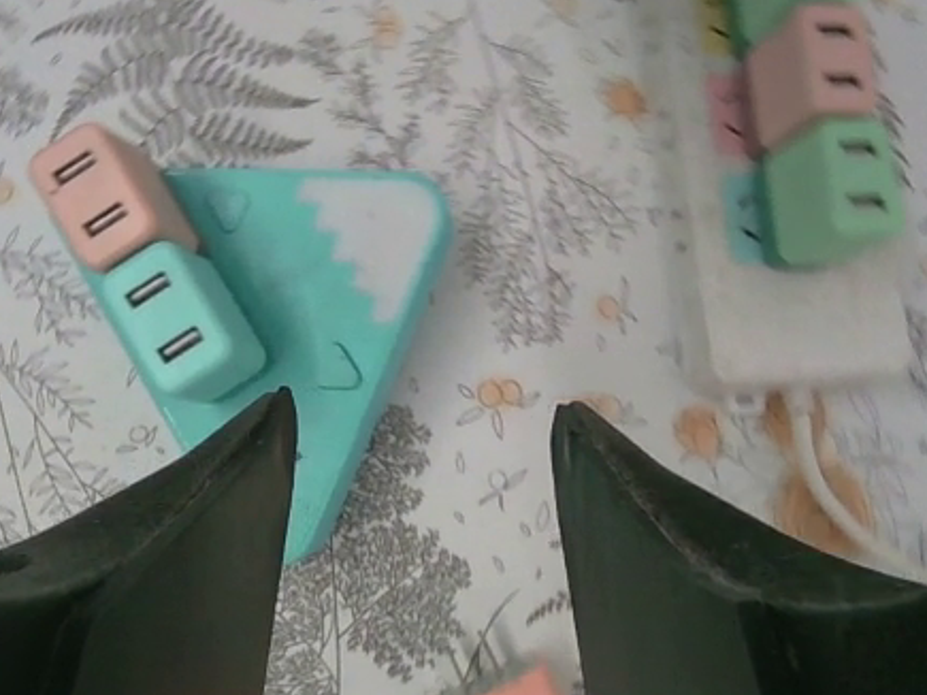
in this photo, which way does the triangular socket have to slide to end up at the pink plug @ x=105, y=192: right or left? left
What displacement of the teal plug @ x=182, y=331, in camera-frame left/right, up/down and forward/back, would make it coincide with the pink plug @ x=105, y=192? 2.4cm to the left, 3.9cm up, 0.7cm forward
